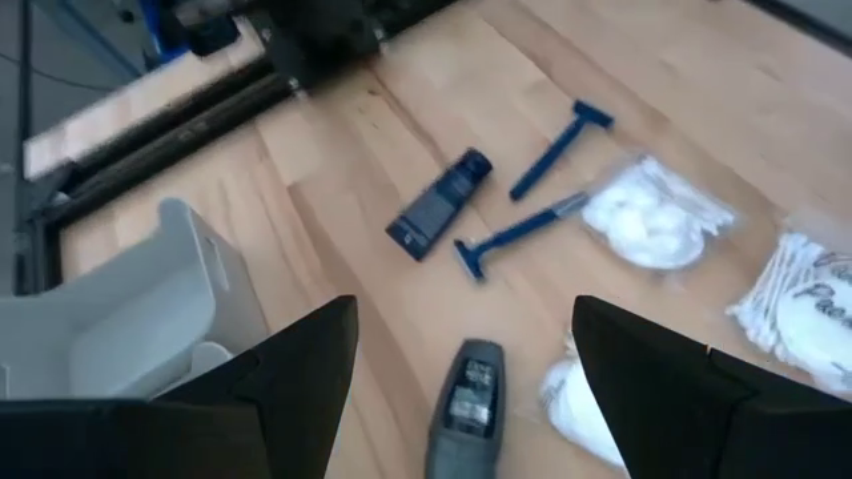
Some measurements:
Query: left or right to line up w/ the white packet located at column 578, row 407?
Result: Right
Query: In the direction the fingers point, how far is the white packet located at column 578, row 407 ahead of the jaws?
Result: About 11.6 cm
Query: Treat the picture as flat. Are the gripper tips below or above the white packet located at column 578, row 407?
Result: Above
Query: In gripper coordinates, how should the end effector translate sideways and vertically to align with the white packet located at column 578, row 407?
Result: Right 8.1 cm, down 12.9 cm
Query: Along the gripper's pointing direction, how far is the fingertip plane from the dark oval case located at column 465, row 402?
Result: About 12.3 cm
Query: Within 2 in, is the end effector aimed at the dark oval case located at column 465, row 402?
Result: No
